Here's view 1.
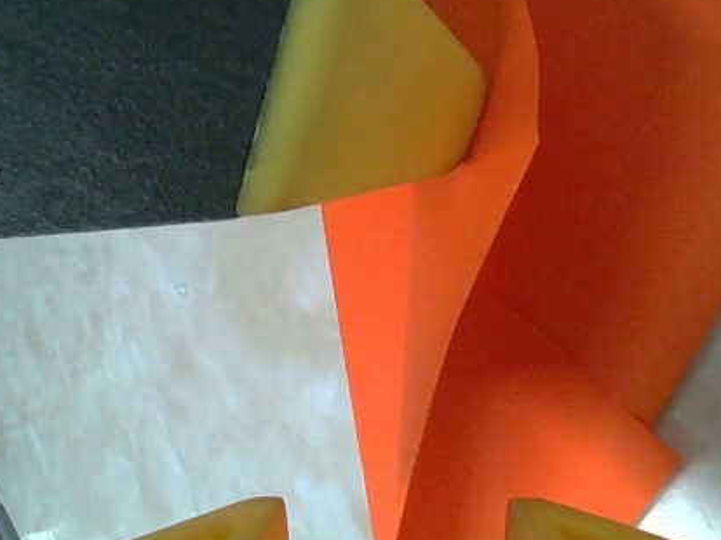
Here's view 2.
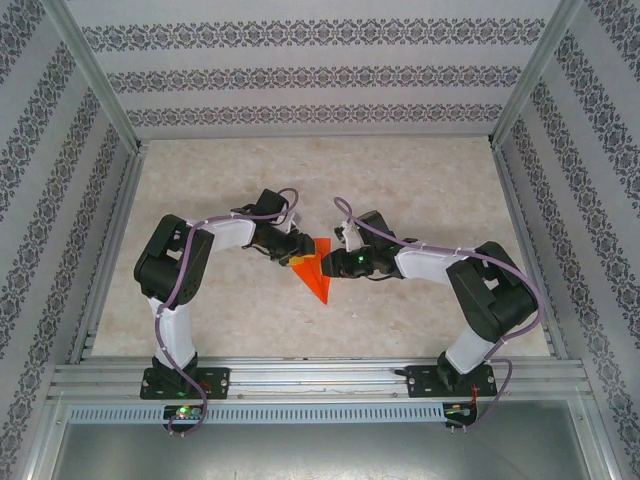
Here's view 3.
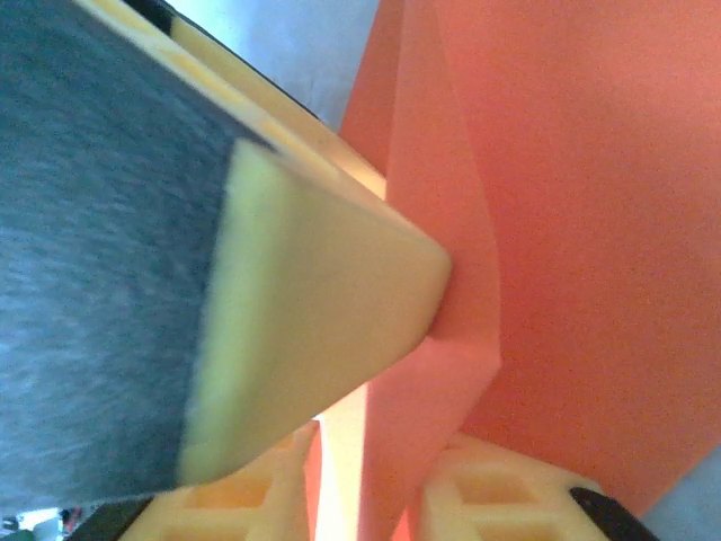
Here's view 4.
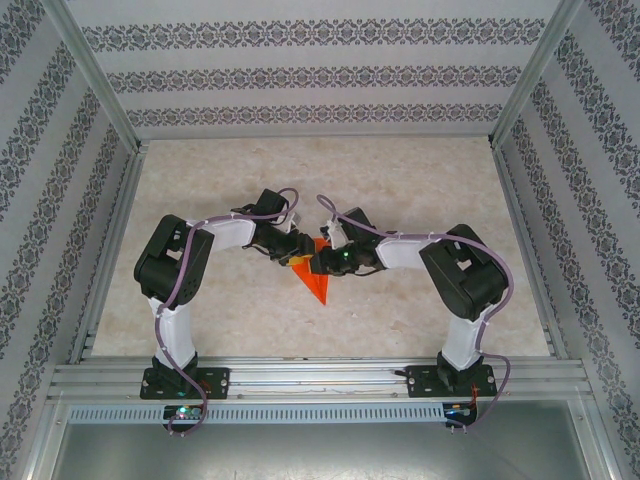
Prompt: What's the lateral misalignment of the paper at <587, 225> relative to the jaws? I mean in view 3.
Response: right by 38 millimeters

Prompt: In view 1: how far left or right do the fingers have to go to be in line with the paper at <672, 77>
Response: right by 43 millimeters

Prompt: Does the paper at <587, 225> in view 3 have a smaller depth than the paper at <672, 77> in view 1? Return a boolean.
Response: true

